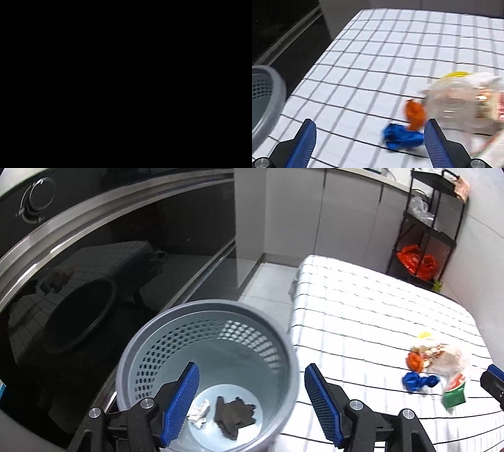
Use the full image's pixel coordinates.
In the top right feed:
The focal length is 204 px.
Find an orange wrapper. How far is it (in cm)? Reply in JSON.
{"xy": [415, 111], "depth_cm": 26.7}
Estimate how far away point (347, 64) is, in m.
0.406
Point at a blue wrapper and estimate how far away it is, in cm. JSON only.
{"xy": [400, 136], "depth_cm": 24.0}
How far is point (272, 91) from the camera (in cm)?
34.5
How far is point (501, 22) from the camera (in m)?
0.409
